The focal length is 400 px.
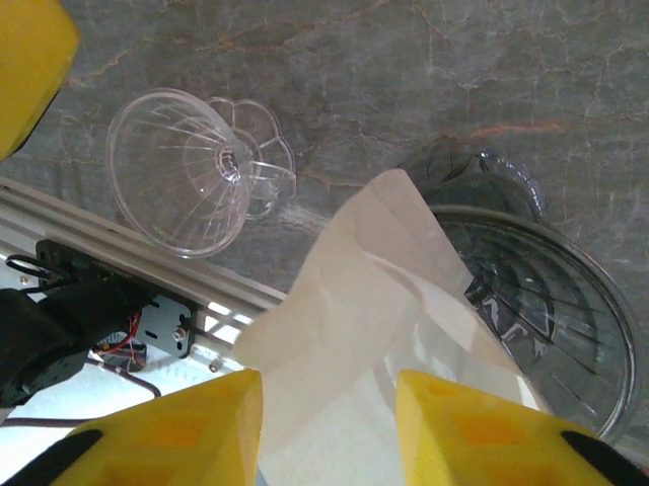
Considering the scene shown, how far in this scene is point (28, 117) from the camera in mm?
150

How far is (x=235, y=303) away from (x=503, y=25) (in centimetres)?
30.3

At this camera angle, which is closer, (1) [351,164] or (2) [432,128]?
(2) [432,128]

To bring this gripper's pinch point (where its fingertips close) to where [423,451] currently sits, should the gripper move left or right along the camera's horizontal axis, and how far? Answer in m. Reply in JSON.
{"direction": "right", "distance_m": 0.017}

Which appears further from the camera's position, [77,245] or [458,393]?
[77,245]

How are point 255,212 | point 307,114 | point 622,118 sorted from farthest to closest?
point 255,212 → point 307,114 → point 622,118

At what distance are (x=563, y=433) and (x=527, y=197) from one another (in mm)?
227

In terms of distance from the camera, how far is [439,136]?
26.6 cm

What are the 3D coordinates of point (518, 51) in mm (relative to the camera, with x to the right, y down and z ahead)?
(114, -113, 235)

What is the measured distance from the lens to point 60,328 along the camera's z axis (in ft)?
1.061

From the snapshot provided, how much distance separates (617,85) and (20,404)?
0.470 metres

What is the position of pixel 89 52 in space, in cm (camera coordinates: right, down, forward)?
(-20.2, -15.9, 33.2)

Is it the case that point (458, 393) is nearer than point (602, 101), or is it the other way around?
point (458, 393)

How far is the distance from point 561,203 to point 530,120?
0.057 metres

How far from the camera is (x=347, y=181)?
298 mm

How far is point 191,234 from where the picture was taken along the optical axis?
0.278 m

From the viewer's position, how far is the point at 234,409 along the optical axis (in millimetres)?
71

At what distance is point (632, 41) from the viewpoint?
21.7 centimetres

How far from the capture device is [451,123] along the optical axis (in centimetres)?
26.1

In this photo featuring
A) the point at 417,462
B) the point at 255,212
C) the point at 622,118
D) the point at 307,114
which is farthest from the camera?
the point at 255,212

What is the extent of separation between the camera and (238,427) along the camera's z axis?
7.2cm

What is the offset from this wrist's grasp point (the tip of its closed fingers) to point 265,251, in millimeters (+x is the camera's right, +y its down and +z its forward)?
(-55, -25, 250)

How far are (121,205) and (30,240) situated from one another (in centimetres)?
26.1

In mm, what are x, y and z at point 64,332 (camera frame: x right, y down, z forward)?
(-217, 77, 323)

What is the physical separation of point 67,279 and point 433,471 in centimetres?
46.3

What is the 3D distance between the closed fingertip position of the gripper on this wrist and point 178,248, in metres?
0.205

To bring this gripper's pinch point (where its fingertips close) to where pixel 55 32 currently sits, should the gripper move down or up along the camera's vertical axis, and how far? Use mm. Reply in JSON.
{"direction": "up", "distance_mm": 110}
